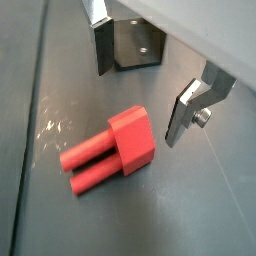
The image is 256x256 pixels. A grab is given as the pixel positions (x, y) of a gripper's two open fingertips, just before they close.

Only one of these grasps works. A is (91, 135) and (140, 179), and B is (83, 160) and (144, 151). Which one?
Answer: A

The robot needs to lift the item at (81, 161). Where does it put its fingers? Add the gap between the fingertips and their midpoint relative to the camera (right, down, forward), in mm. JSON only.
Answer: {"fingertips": [[102, 121], [130, 182]], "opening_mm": 71, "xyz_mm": [-12, 18, 190]}

